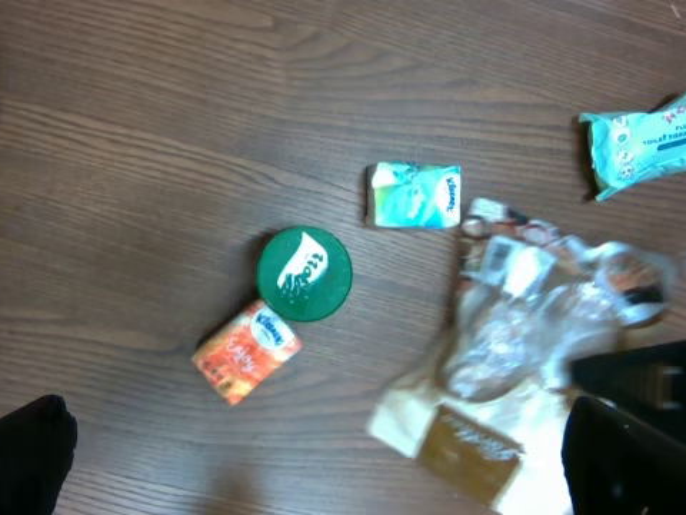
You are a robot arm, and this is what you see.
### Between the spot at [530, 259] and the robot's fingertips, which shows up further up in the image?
the spot at [530, 259]

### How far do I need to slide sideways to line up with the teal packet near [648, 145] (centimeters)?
29.7 centimeters right

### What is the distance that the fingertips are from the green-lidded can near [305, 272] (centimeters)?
21.3 centimeters

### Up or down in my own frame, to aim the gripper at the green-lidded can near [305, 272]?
down

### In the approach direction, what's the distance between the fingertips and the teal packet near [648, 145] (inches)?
12.7 inches

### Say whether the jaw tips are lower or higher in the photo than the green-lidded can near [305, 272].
lower

